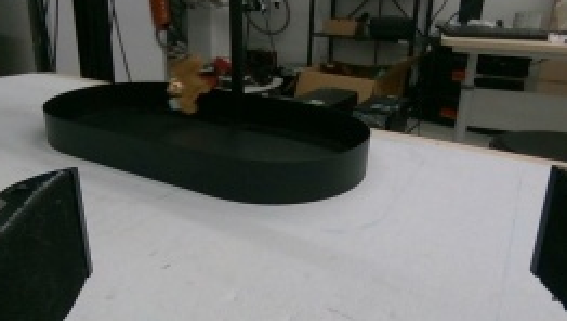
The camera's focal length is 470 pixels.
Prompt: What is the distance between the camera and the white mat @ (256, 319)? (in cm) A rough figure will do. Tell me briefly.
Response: It's 20cm away.

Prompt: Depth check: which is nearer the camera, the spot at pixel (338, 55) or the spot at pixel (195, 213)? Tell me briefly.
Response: That's the spot at pixel (195, 213).

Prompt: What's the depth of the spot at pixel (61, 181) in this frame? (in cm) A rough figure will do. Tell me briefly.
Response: About 8cm from the camera.

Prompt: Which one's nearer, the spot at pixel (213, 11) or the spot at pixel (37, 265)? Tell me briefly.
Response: The nearer one is the spot at pixel (37, 265).

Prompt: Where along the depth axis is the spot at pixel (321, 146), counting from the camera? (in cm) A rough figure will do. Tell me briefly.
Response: The spot at pixel (321, 146) sits about 41cm away.

